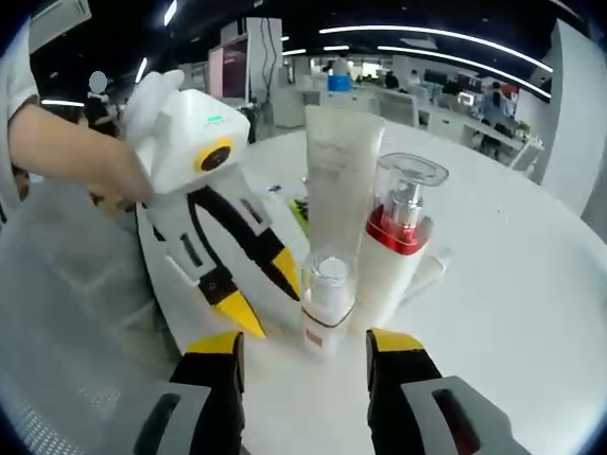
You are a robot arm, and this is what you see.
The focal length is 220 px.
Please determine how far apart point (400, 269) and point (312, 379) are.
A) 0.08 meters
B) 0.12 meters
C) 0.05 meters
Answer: B
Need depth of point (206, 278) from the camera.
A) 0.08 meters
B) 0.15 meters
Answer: B
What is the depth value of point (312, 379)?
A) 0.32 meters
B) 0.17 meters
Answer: B
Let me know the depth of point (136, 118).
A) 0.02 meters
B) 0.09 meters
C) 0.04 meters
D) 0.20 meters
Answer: B
